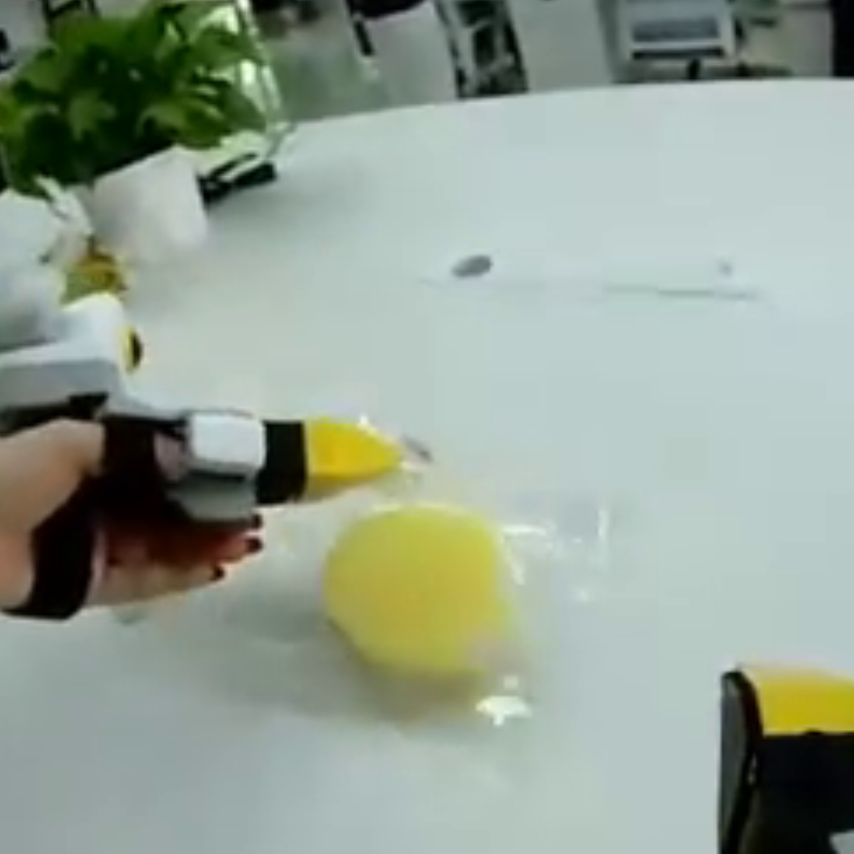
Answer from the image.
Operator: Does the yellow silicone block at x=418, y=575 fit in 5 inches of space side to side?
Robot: Yes.
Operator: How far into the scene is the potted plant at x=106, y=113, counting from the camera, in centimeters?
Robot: 74.6 centimeters.
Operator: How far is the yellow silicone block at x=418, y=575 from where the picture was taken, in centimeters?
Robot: 30.2 centimeters.
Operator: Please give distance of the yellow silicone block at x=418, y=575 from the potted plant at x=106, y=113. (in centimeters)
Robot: 63.5 centimeters
